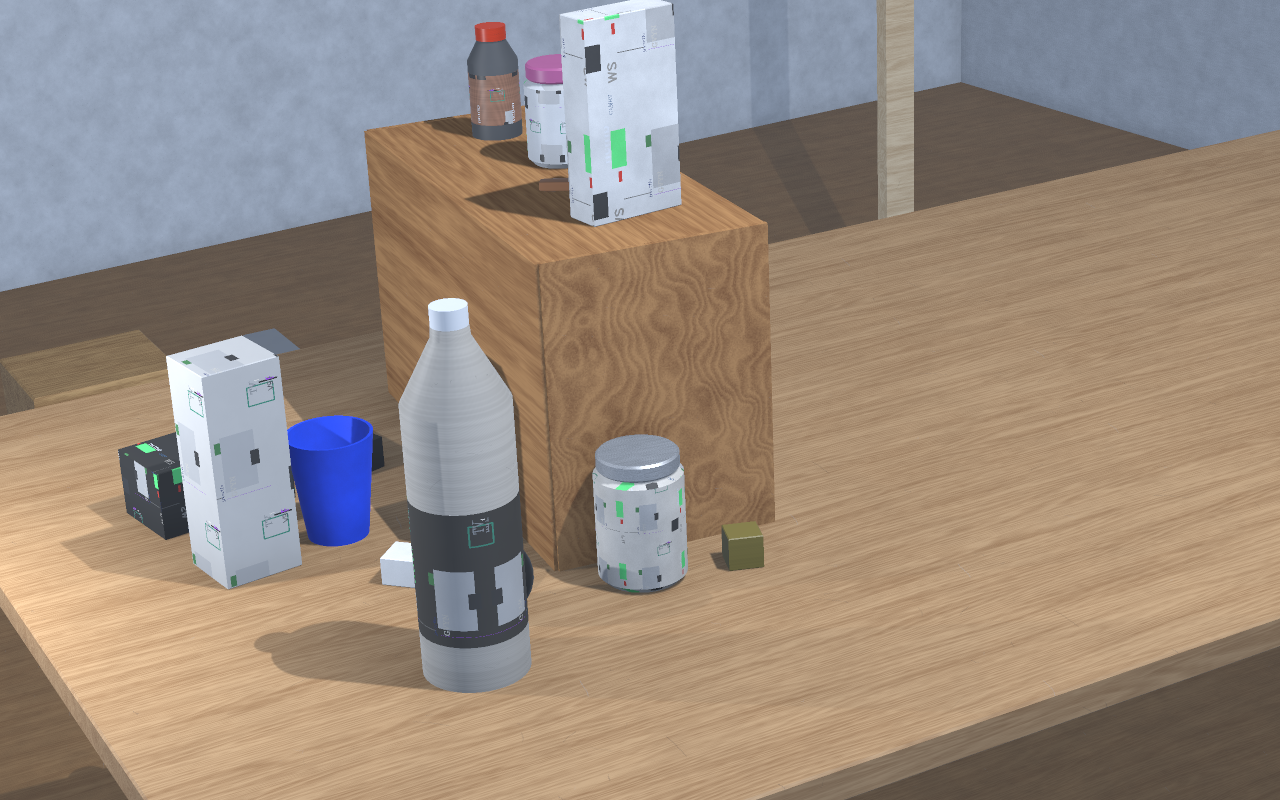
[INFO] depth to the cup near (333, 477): 2.0 metres
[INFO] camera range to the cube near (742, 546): 2.0 metres
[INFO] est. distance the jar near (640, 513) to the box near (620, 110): 0.3 metres
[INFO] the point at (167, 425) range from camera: 2.4 metres
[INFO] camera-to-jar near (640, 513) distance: 1.9 metres
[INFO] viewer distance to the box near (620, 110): 2.0 metres
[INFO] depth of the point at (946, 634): 1.9 metres
